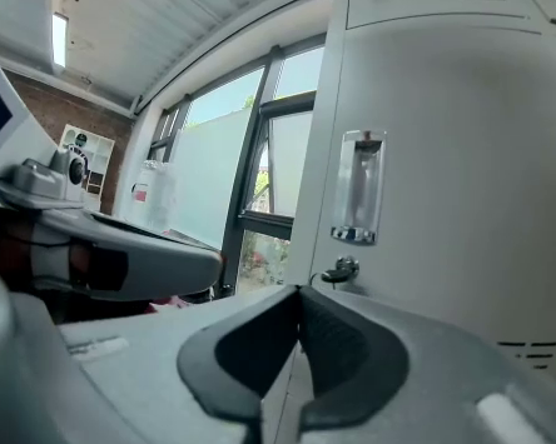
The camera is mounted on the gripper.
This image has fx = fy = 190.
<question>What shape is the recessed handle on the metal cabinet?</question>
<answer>A tall, narrow rectangle.</answer>
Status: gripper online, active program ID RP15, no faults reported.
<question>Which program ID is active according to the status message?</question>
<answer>The active program ID is RP15.</answer>
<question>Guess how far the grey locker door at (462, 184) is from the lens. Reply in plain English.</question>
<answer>Measured from the camera, the grey locker door at (462, 184) is 10.4 centimeters away.</answer>
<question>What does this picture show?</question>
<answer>A tilted view from a gripper shows its dark fingers in front of a pale metal cabinet with a recessed handle and a key lock, with large windows and a robot arm-like device to the left.</answer>
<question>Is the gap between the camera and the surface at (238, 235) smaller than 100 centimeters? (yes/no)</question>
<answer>No</answer>
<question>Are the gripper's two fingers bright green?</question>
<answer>No, they're black.</answer>
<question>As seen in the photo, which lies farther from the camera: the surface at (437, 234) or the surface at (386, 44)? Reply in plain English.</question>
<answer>Of the surface at (437, 234) and the surface at (386, 44), the one sitting further away is the surface at (386, 44).</answer>
